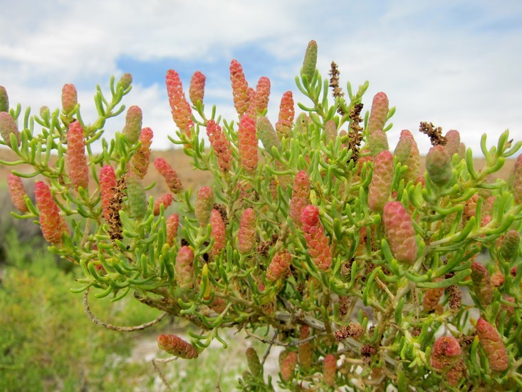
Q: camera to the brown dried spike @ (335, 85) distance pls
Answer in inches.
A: 11.0
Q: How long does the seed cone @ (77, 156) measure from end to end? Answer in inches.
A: 0.9
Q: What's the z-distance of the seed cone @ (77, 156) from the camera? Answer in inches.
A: 9.9
